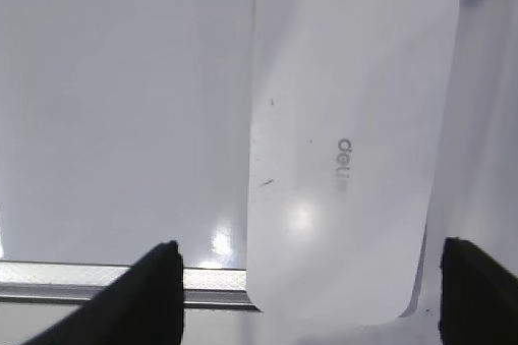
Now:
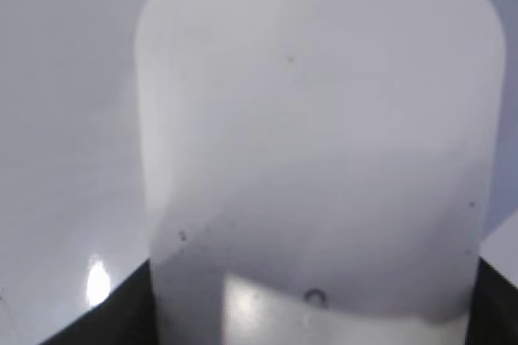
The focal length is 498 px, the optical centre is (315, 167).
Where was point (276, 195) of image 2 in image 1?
out of view
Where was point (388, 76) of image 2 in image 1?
out of view
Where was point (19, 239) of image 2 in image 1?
out of view
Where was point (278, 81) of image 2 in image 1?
out of view
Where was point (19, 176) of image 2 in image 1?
out of view
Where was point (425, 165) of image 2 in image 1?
out of view
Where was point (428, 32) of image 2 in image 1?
out of view
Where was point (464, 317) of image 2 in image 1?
on the gripper
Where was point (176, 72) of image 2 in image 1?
out of view
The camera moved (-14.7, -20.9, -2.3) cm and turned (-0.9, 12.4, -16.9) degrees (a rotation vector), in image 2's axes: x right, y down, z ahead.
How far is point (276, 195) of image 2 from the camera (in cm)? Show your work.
In image 1: out of view, so can't triangulate
Depth ≈ 8.9 cm
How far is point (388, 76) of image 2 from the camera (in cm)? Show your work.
In image 1: out of view, so can't triangulate
Depth ≈ 8.5 cm
